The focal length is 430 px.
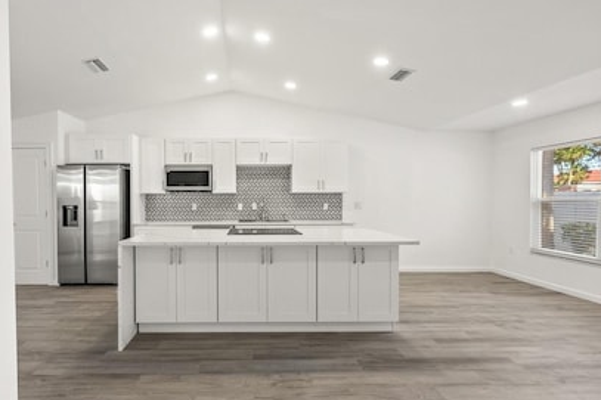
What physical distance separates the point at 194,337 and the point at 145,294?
0.55m

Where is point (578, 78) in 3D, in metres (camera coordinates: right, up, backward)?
(2.46, 1.09, -4.29)

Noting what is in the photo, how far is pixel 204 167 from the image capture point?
20.2ft

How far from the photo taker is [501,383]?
9.66 ft

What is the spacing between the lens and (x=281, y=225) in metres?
6.09

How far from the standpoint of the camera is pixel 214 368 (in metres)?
2.96

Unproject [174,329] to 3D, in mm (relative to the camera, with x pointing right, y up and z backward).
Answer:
(-1115, -1143, -3696)

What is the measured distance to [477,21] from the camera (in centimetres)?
345

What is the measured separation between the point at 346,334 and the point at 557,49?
2848 mm

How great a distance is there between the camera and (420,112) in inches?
244

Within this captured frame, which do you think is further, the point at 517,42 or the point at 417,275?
the point at 417,275

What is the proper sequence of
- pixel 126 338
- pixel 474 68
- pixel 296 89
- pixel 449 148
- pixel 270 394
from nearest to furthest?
pixel 270 394 → pixel 126 338 → pixel 474 68 → pixel 296 89 → pixel 449 148

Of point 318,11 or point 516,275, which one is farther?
point 516,275

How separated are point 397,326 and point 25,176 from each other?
5060 millimetres

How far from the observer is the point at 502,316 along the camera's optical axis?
15.0 ft

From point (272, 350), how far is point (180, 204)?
360 centimetres

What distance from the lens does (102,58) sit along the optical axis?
433 cm

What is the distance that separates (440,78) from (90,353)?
422cm

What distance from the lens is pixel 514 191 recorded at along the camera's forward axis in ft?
22.4

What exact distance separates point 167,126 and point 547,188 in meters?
5.44

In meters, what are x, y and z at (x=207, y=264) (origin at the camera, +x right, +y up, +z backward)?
(-0.81, -0.56, -3.66)

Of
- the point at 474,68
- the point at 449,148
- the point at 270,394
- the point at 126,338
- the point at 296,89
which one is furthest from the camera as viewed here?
the point at 449,148

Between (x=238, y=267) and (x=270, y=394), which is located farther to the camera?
(x=238, y=267)
